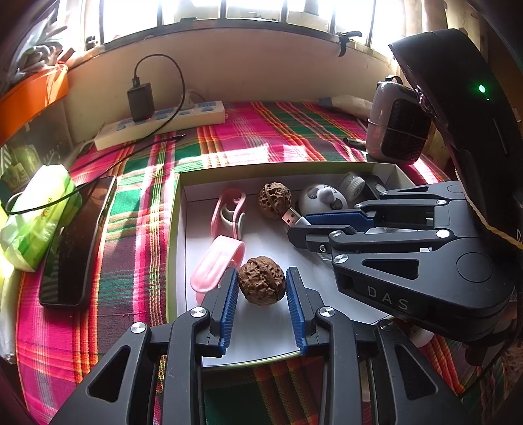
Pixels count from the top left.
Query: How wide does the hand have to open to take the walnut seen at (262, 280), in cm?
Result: 2.6 cm
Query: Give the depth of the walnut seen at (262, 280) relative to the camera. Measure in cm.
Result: 10.6 cm
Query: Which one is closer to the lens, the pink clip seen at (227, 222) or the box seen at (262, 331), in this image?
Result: The box
